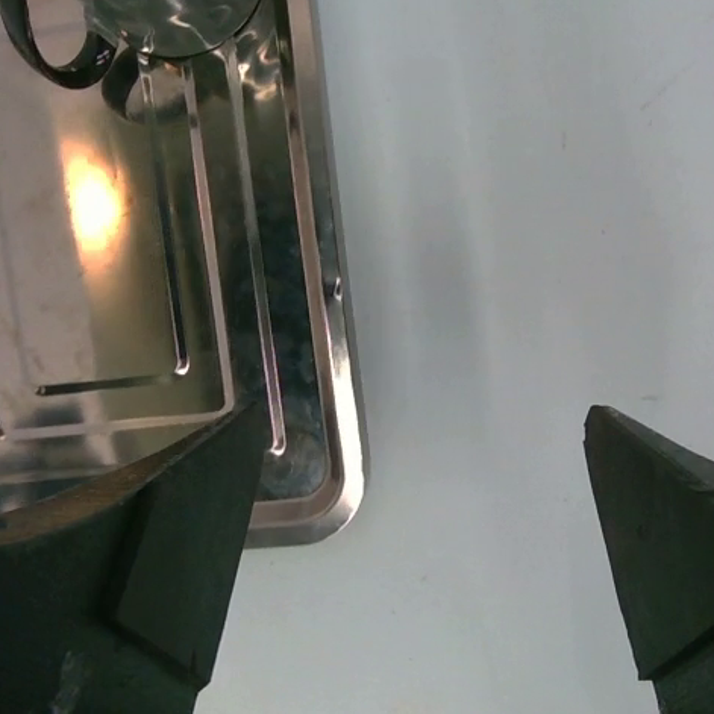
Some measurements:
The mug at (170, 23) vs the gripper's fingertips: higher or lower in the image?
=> higher
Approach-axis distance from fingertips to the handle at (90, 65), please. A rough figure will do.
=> 19 centimetres
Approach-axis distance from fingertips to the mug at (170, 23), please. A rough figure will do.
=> 18 centimetres
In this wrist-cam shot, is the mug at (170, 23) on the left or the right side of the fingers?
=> left
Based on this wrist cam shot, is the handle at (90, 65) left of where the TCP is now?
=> yes
